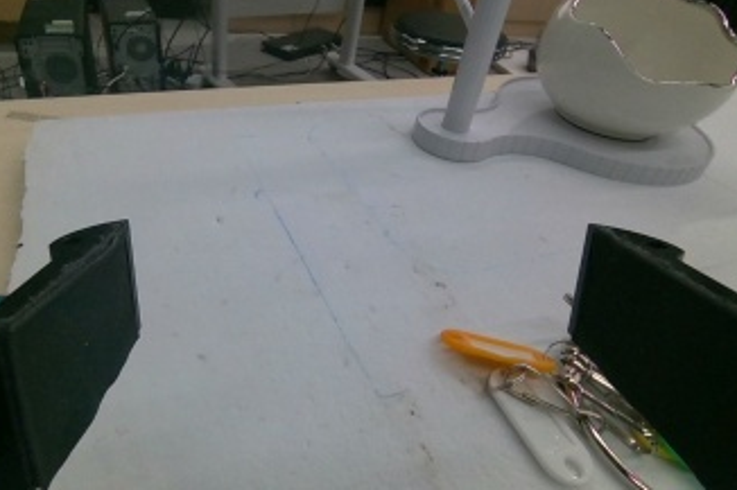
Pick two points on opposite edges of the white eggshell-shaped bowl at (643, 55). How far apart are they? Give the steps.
True size ≈ 13.4 cm
Opposite edges: (572, 122), (694, 0)
Size in pixels = √((694 - 572)² + (122 - 0)²) = 173 px
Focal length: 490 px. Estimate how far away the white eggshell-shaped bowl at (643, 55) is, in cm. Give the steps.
Distance = focal length · true size / size in pixels = 490 · 13.4 / 173 = 38.0 cm
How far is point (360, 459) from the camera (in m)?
0.174
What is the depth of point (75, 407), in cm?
6.8
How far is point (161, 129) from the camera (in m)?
0.343
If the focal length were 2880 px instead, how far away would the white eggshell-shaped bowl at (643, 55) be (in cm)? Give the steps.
Distance = focal length · true size / size in pixels = 2880 · 13.4 / 173 = 223.1 cm
